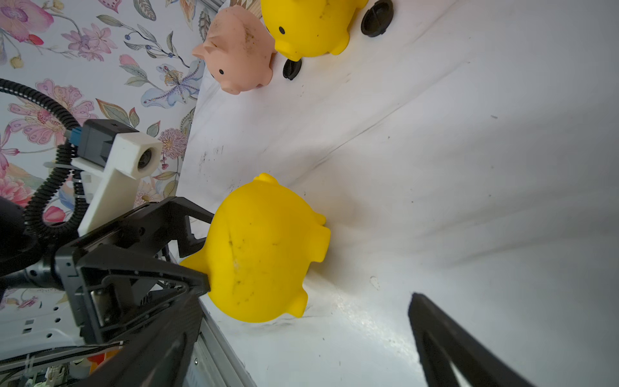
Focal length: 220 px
Input: Tell me which of the spot at pixel 107,69 and the spot at pixel 447,193 is more distant from the lens.
Output: spot at pixel 107,69
Input: 10 centimetres — is the spot at pixel 361,84 closer than that to the camera? Yes or no?
Output: No
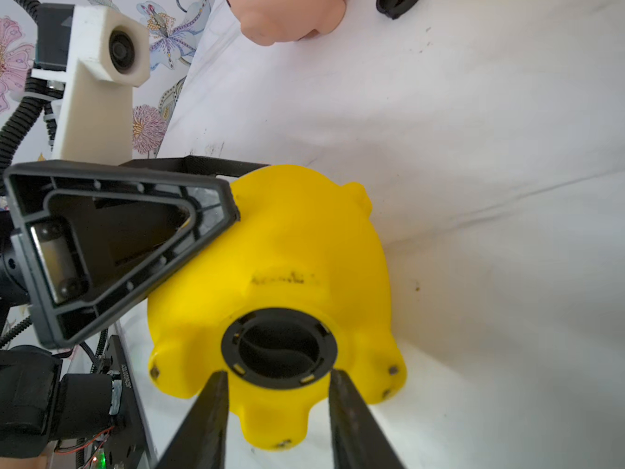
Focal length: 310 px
Input: Tell me which of the spot at pixel 119,55 and the spot at pixel 332,432 is more distant from the lens.
Output: spot at pixel 119,55
Input: 8 centimetres — is the spot at pixel 213,364 closer than that to the camera? Yes or no?
Output: No
